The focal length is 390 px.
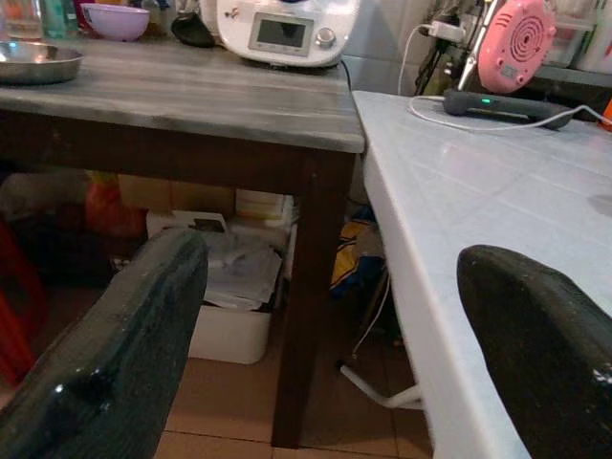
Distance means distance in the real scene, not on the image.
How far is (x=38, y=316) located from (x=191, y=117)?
0.907 metres

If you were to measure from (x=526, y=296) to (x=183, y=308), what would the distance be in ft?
0.228

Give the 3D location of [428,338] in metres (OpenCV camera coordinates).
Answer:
(0.061, 0.056, 0.195)

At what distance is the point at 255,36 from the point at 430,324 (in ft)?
2.395

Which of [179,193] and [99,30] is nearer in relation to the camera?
[99,30]

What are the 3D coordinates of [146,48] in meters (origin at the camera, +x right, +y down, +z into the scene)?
(-0.349, -0.388, 0.829)

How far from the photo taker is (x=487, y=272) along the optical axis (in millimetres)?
89

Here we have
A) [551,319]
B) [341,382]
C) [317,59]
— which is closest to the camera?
[551,319]

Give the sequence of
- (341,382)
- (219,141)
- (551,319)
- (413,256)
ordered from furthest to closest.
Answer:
1. (341,382)
2. (219,141)
3. (413,256)
4. (551,319)

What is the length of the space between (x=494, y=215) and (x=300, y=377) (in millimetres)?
530

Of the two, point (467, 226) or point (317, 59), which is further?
point (317, 59)

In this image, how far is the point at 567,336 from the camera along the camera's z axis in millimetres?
64

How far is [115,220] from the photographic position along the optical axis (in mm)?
1108

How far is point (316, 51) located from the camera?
0.756 m

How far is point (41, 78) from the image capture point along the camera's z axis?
47.5 cm

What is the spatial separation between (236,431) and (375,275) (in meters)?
0.473

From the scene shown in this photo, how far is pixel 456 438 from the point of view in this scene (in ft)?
0.504

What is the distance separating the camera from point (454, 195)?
0.333 meters

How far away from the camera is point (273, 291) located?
36.01 inches

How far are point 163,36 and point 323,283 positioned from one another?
0.810 metres

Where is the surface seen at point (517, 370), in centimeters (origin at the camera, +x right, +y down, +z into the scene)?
(4.1, 2.8, 7.6)

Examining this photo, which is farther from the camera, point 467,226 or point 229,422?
point 229,422

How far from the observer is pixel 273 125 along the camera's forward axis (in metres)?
0.451
